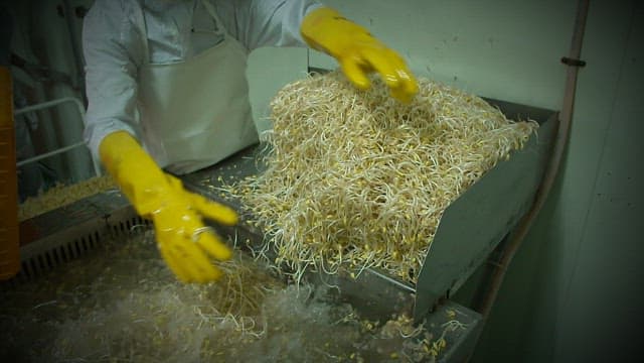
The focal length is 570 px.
the pile of bean sprouts seen at (370, 171) span across = 627 millimetres
max dimension of the yellow rubber glove seen at (169, 210) = 338 millimetres
